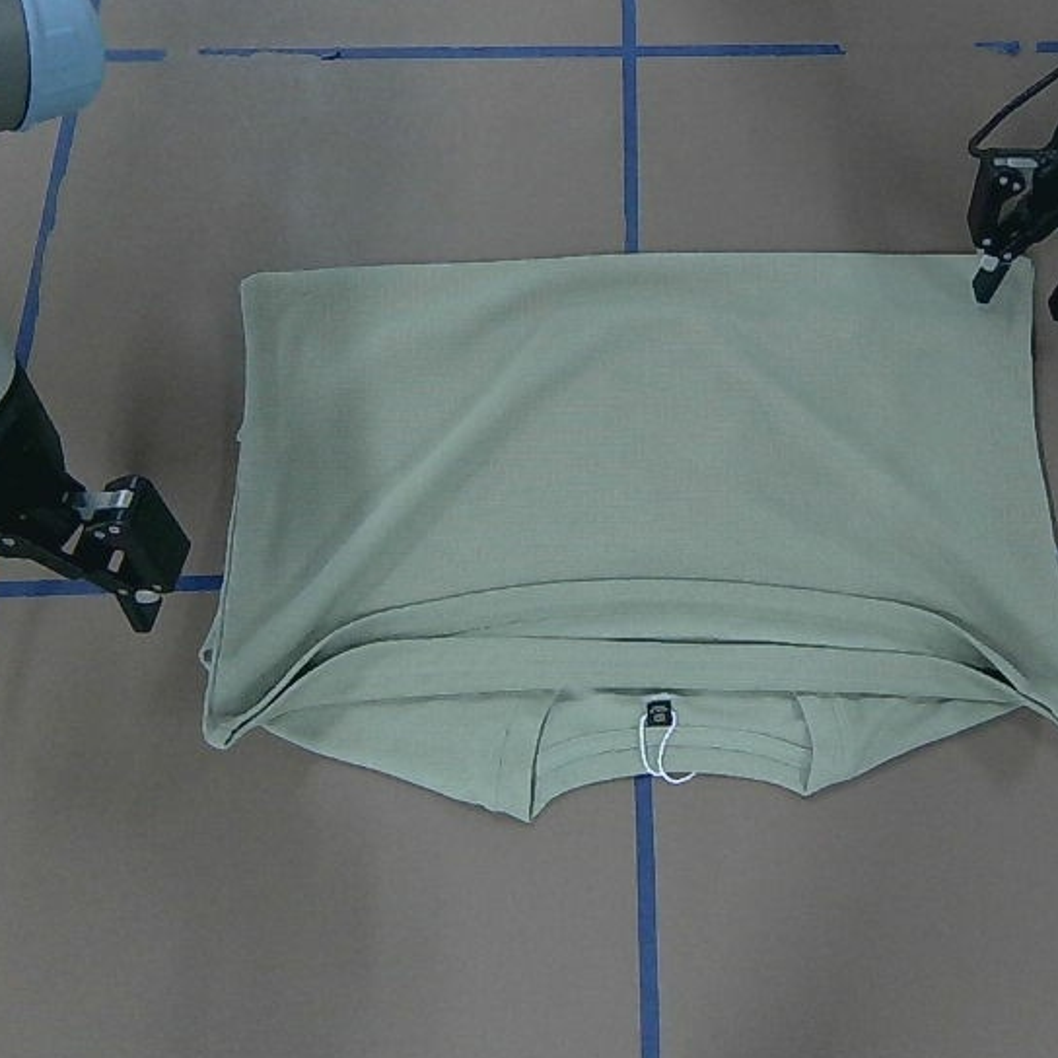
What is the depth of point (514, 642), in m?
0.80
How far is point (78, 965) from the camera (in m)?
0.73
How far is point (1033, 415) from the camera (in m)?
0.87
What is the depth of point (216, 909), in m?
0.74
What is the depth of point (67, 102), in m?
0.64
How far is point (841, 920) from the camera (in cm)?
75.2
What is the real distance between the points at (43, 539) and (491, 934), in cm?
32.1
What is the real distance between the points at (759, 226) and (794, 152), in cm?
6.8
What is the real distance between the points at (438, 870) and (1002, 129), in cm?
62.5
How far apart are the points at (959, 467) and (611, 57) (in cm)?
40.3
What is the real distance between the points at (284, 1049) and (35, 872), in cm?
17.3
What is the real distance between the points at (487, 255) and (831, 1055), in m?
0.54
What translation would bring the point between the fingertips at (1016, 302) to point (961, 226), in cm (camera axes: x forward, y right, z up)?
5.3, -2.7, 5.7
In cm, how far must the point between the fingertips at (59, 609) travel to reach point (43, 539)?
8.7
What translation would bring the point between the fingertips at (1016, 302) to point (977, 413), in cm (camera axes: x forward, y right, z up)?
-3.3, -3.2, -7.4
